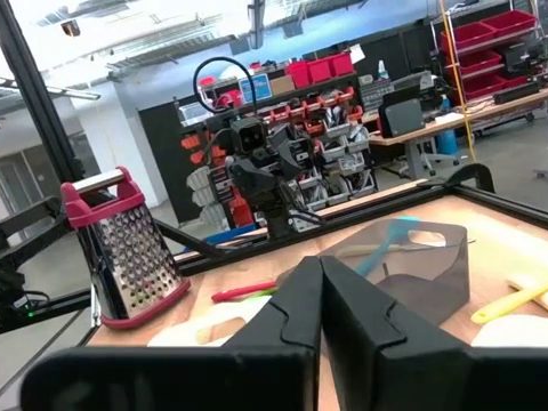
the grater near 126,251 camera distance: 0.620 m
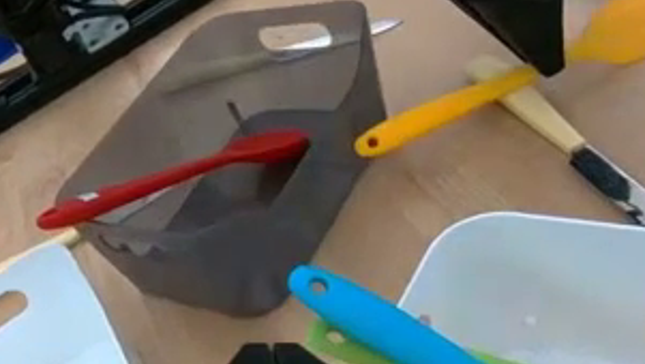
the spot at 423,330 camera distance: 0.234 m
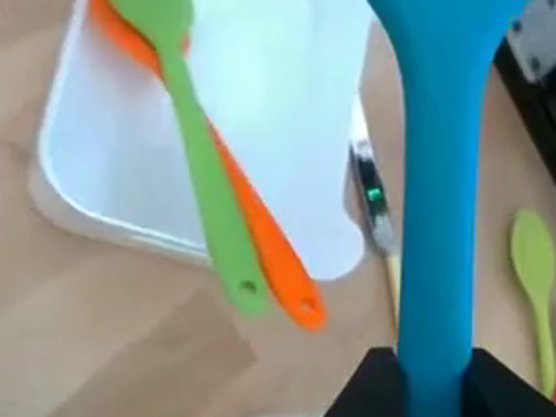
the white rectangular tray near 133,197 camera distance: 0.327 m
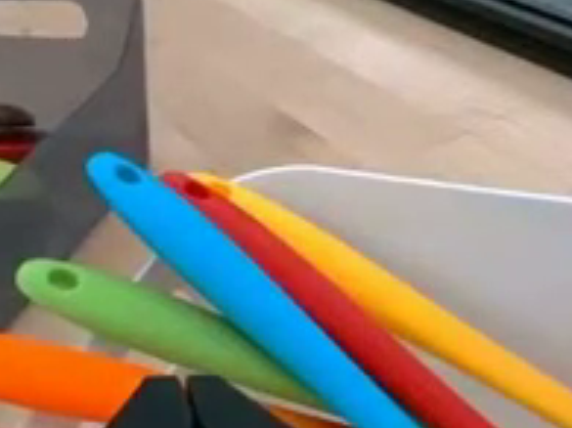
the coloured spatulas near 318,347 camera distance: 0.210 m
